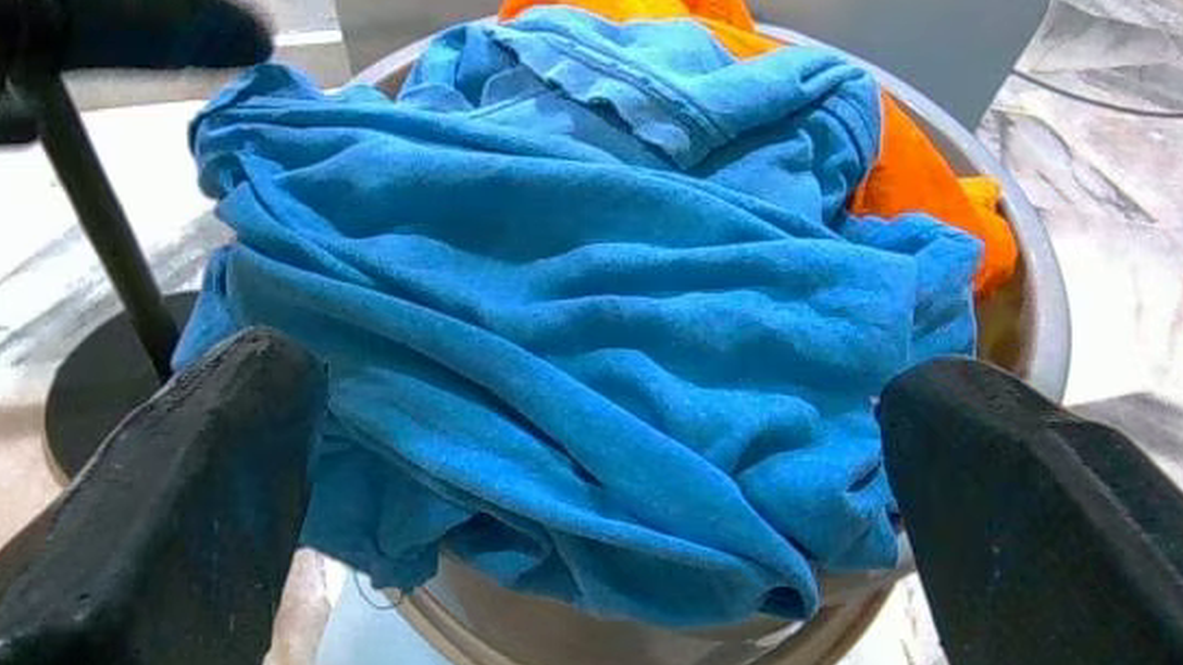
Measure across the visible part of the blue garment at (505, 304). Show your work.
Actual size ≈ 25.1 cm
Edges: (204, 276), (975, 350)
Apparent size = sqrt((975 - 204)^2 + (350 - 276)^2) = 775 px
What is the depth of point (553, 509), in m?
0.227
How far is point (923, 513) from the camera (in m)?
0.095
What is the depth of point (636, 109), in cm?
26.9
